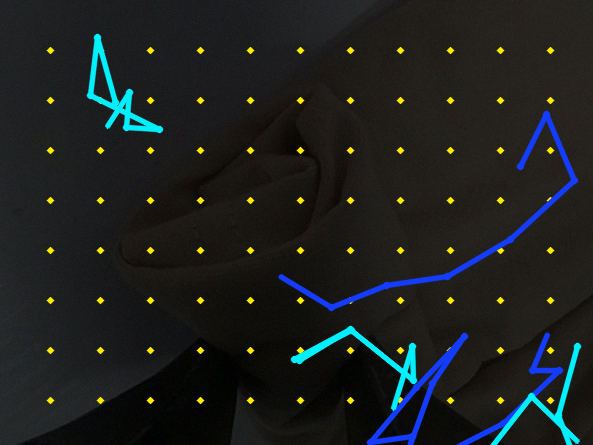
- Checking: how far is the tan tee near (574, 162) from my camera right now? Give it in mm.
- It's about 163 mm away.
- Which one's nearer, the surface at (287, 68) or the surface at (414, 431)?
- The surface at (414, 431) is nearer the lens.
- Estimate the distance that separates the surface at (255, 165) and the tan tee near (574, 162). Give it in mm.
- It's about 87 mm.
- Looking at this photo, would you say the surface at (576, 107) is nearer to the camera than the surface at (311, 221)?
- no
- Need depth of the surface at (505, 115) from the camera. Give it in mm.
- I'd estimate 147 mm.
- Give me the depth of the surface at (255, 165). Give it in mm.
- Looks like 131 mm.
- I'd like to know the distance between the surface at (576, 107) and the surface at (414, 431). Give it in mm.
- Looks like 106 mm.
